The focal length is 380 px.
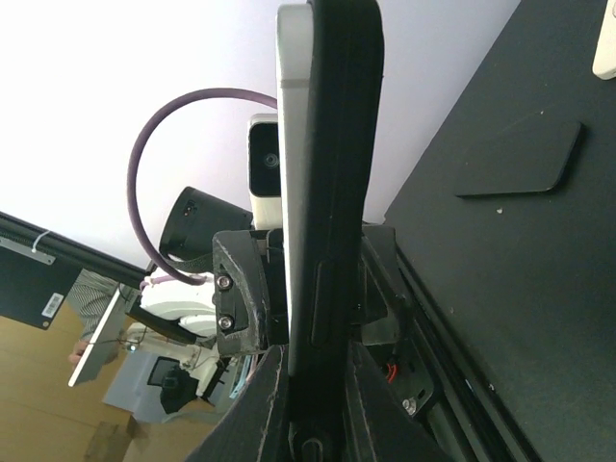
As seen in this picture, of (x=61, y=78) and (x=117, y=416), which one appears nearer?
(x=61, y=78)

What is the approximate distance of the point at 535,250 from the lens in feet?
1.05

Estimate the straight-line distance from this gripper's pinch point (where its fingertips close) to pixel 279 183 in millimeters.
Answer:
128

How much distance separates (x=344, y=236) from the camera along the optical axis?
6.2cm

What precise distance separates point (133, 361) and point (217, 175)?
3586 millimetres

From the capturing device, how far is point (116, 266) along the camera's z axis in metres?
0.71

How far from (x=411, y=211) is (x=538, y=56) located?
243 mm

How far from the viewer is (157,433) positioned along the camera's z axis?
10.604 feet

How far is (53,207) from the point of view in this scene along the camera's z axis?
668 mm

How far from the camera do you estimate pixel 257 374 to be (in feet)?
0.24

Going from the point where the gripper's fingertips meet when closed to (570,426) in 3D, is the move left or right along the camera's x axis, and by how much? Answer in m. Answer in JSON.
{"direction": "right", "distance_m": 0.166}

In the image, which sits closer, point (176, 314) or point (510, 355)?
point (510, 355)

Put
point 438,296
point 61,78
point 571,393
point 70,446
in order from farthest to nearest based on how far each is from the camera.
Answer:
point 70,446 → point 61,78 → point 438,296 → point 571,393

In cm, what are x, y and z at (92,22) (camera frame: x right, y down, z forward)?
(-31.2, -31.0, 55.0)

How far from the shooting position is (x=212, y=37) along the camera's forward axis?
56.9 cm

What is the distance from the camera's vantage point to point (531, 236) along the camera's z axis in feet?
1.08

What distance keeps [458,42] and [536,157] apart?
1.101 feet

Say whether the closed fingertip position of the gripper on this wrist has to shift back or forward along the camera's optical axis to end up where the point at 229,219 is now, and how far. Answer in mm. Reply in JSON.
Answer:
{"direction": "forward", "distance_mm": 191}

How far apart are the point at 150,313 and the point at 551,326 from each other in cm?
45.6

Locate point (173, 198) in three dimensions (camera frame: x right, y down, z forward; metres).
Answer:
(-0.234, -0.060, 0.675)

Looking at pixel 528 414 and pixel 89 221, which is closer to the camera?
pixel 528 414

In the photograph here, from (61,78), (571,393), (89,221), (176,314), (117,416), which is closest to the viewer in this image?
(571,393)

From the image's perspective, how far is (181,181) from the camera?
2.171 ft

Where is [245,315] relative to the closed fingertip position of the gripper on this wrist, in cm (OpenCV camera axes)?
(-3.2, 0.8, 9.4)

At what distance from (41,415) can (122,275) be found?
3298 mm

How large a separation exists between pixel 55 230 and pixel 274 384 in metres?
0.77

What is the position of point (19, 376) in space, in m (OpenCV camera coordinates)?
(-2.425, 1.233, 3.176)
